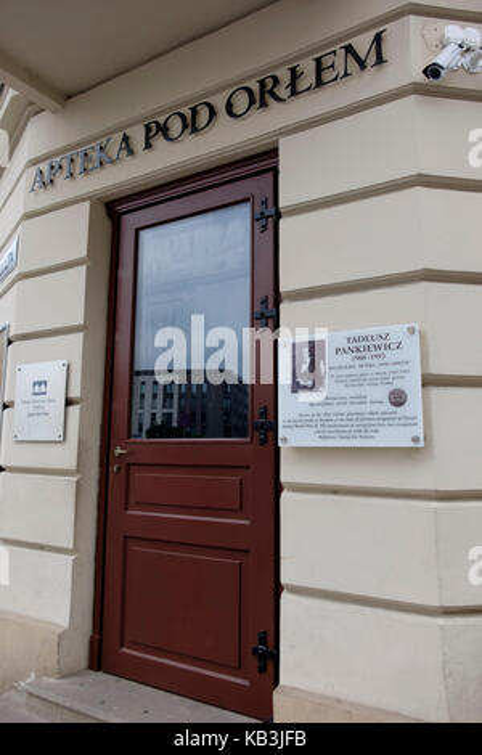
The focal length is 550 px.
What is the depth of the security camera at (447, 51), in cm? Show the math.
Opposite edges: (462, 27), (433, 81)
Actual size ≈ 29.9 cm
Size in the image = √((462 - 433)² + (81 - 27)²) = 61 px
Distance = focal length · actual size / size in the image = 550 · 29.9 / 61 = 269.6 cm
